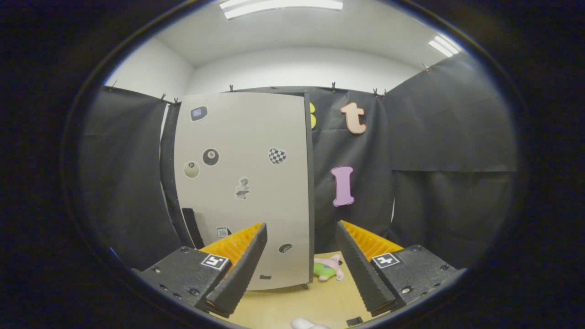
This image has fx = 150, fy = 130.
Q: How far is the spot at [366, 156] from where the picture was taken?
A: 99.0 cm
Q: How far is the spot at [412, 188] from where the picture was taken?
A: 80.2 cm
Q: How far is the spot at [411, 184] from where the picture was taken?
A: 81.3 cm
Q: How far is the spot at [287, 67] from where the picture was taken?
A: 108.4 cm
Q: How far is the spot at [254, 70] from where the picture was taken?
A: 109.4 cm
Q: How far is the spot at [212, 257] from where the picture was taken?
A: 6.9 cm
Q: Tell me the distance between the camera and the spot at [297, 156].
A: 41.8 cm
